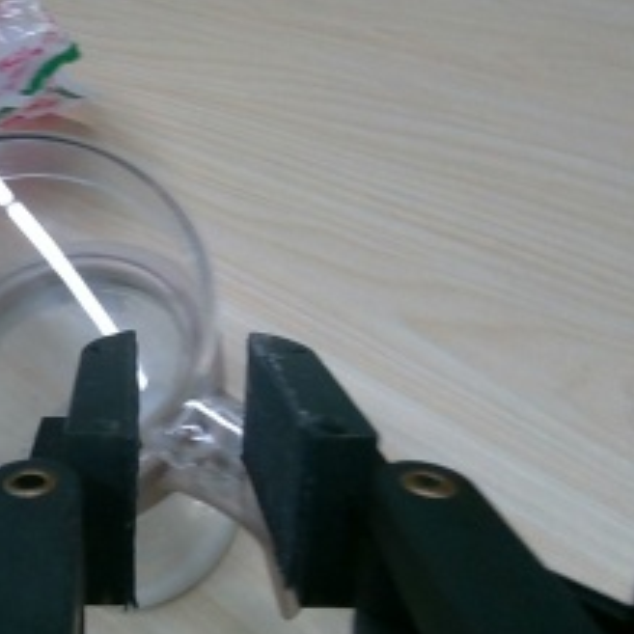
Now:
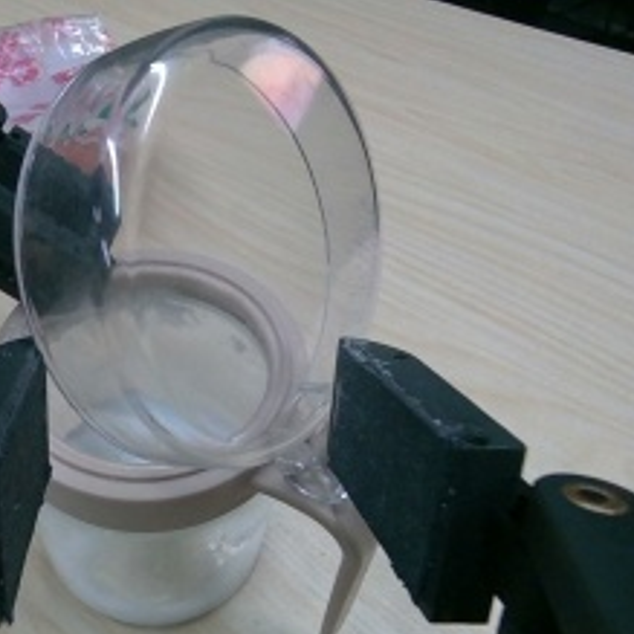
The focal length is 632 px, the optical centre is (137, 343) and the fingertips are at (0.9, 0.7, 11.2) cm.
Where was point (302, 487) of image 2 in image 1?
[201, 477]
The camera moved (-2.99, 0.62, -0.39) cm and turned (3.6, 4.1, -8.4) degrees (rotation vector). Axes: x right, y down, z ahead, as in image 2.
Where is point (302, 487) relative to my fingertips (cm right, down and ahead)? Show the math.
Match in image 1: (201, 477)
Lens distortion: small
Without the rotation = (201, 477) rotated by (-3.6, -4.1, 8.4) degrees = (133, 523)
Shift in x = 133 - 302 = -169 px
Pixels from centre = 133 - 137 = -4 px
Depth = (focal length * move right - pixels from centre * move ahead) / shift = (632 * (-2.99) - (-4) * (-0.39)) / (-169) = (-1889.68 - 1.56) / (-169) = -1891.24 / (-169) = 11.2 cm
Right of the camera = (x - centre x) * depth / focal length = (302 - 137) * 11.2 / 632 = 2.9 cm
Down from the camera = (y - centre y) * depth / focal length = (487 - 343) * 11.2 / 632 = 2.6 cm
Offset = (right, down, depth) - fingertips = (2.9, 2.6, 11.2) - (0.9, 0.7, 11.2) = (2.0, 1.9, 0.0) cm
Would closing now pinch that exact spot? maybe
